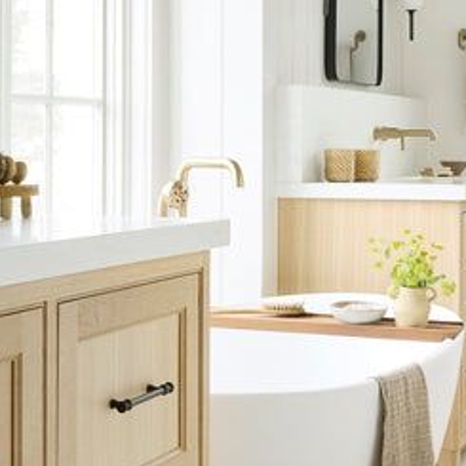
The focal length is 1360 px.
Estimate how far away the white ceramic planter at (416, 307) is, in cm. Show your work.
Edge pixels: (393, 306), (433, 306)
Real span ≈ 11.3 cm
Span in pixels = 433 - 393 = 40 px
Distance = focal length × real span / span in pixels = 1360 × 11.3 / 40 = 384.2 cm
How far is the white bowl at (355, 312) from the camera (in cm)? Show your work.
Edge pixels: (331, 311), (386, 313)
Real span ≈ 15.9 cm
Span in pixels = √((386 - 331)² + (313 - 311)²) = 55 px
Distance = focal length × real span / span in pixels = 1360 × 15.9 / 55 = 393.2 cm
